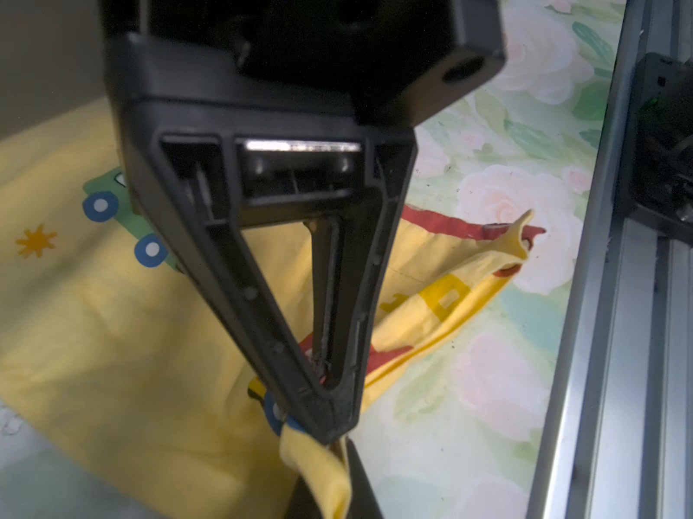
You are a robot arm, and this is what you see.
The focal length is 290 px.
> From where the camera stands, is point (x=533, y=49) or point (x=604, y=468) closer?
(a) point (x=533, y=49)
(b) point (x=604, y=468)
(b)
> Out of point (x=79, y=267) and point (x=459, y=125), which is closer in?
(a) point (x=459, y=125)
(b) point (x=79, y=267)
(b)
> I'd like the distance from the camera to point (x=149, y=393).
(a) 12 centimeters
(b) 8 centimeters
(a)
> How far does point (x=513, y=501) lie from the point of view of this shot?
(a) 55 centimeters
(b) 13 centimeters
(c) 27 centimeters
(b)
